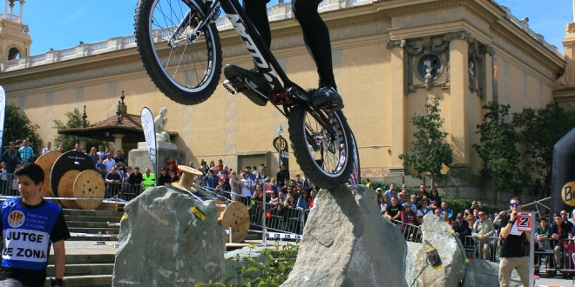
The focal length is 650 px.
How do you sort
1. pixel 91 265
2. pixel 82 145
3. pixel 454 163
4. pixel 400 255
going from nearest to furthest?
pixel 400 255 → pixel 91 265 → pixel 454 163 → pixel 82 145

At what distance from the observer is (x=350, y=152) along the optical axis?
7227 millimetres

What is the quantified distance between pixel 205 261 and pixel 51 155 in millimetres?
12147

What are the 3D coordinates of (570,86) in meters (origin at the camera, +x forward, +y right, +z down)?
(50.19, 21.74, -4.39)

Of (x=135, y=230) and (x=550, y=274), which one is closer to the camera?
(x=135, y=230)

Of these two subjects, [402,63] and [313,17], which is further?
[402,63]

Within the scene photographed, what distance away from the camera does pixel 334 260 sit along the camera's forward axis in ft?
20.7

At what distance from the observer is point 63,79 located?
53094 mm

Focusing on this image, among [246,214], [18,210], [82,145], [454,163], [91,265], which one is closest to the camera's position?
[18,210]

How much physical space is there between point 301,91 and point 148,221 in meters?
2.39

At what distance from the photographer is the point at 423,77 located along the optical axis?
3741cm

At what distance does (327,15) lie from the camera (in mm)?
39844

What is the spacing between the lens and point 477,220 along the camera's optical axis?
19094 mm

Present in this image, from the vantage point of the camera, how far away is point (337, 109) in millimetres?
6867

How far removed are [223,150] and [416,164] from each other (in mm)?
14291

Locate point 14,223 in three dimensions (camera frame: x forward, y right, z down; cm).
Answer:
(557, -233, 68)

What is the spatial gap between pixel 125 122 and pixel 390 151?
57.0 ft

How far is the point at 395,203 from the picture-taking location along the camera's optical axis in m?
19.3

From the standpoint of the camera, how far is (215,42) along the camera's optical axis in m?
6.12

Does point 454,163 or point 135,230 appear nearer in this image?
point 135,230

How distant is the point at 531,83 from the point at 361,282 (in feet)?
143

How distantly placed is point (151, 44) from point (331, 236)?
8.70ft

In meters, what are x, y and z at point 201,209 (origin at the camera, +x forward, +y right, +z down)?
(7.47, -0.98, 0.75)
